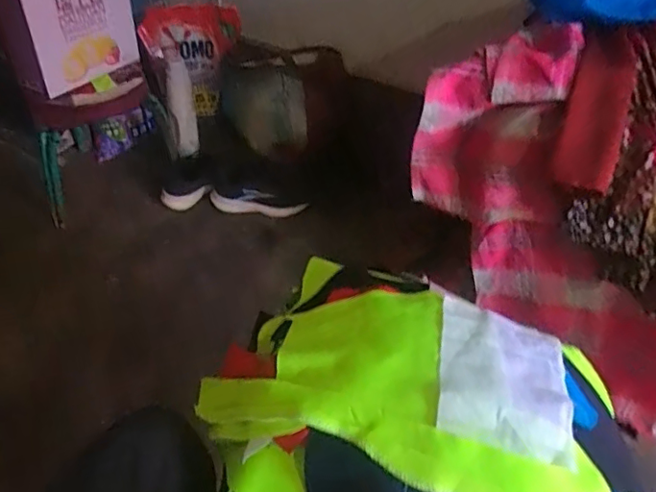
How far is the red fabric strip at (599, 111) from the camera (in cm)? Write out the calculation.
Edge pixels: (615, 31), (578, 190)
True span ≈ 20.1 cm
Apparent span = √((615 - 578)² + (190 - 31)²) = 163 px
Focal length ≈ 550 px
Depth = focal length × true span / apparent span = 550 × 20.1 / 163 = 67.8 cm
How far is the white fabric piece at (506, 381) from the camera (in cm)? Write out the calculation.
Edge pixels: (444, 293), (572, 470)
True span ≈ 18.3 cm
Apparent span = √((572 - 444)² + (470 - 293)²) = 218 px
Depth = focal length × true span / apparent span = 550 × 18.3 / 218 = 46.2 cm
